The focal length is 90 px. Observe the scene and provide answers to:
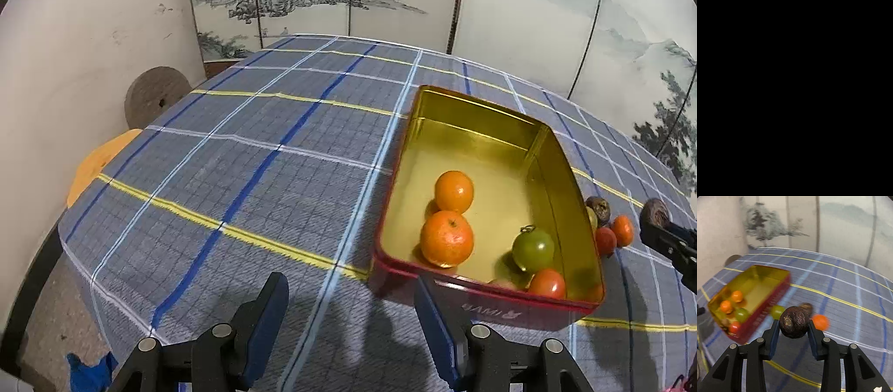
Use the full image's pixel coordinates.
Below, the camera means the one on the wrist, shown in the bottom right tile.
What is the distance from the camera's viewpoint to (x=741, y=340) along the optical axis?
0.506ft

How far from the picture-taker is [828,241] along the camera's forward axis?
70.5cm

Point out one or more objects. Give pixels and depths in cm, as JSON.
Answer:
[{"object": "red tin", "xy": [769, 304], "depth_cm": 21.5}, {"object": "dark brown wrinkled fruit", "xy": [794, 322], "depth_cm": 9.9}]

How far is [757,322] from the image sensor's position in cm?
18.7

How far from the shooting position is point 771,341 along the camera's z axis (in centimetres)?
7.4

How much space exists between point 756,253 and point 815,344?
685 millimetres

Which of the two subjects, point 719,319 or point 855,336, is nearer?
point 855,336

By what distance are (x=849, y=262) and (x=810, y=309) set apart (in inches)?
16.25

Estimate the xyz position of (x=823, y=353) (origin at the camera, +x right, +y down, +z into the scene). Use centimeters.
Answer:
(2.4, 4.9, 6.2)

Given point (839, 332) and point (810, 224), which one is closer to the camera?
point (839, 332)

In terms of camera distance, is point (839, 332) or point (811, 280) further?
point (811, 280)

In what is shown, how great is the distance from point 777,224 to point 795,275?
3.662 ft

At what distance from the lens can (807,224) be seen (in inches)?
28.83

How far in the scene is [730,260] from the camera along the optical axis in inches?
51.32

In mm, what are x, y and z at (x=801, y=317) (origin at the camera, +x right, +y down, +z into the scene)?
(7, 27, 102)

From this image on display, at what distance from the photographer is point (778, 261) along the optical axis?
450 millimetres

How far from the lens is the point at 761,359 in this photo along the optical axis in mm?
57

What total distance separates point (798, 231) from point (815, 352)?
3.690 ft
